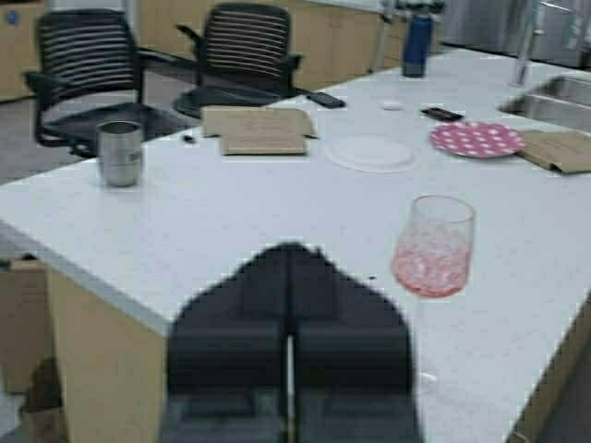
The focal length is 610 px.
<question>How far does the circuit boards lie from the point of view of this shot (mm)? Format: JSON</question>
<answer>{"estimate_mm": null}</answer>
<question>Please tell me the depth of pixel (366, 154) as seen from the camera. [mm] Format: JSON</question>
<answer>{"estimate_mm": 1301}</answer>
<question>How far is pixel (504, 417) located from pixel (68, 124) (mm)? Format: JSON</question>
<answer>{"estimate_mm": 2017}</answer>
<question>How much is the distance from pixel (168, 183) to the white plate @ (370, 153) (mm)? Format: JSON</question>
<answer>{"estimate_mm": 444}</answer>
